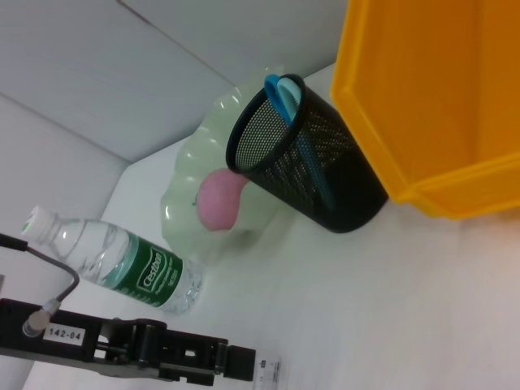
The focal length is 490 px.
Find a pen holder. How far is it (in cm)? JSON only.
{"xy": [309, 162], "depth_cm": 33.7}
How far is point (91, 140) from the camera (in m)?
0.93
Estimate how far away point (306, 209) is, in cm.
37.3
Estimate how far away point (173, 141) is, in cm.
83.4
